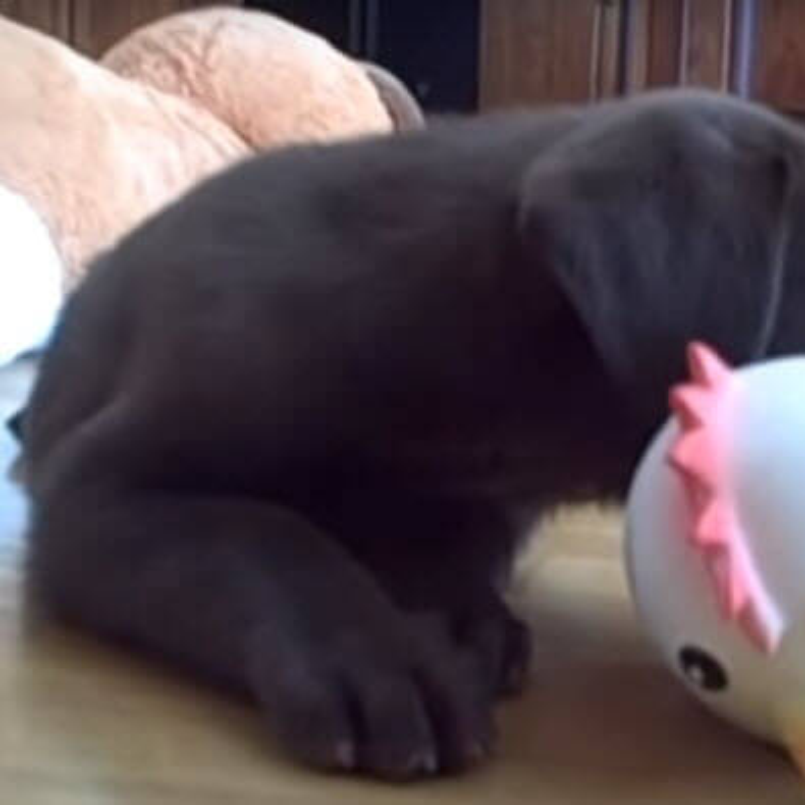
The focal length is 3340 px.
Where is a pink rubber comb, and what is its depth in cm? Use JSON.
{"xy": [718, 498], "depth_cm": 85.1}
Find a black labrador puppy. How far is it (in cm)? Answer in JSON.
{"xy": [420, 392], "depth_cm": 95.2}
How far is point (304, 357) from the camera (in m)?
0.954
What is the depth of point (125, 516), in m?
0.949
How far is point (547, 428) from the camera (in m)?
0.959
